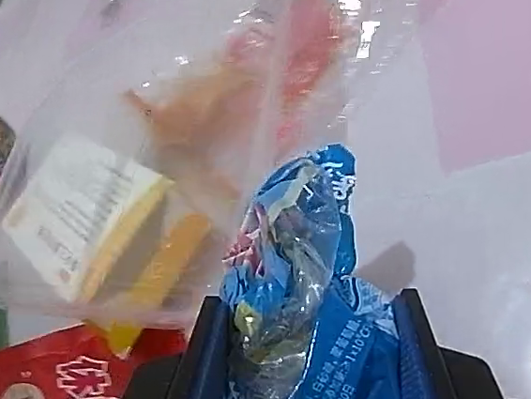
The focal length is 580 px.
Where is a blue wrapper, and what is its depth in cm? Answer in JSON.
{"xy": [314, 393], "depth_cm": 11.3}
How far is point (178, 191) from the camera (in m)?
0.24
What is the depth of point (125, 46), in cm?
38.8
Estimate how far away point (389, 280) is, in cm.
19.7
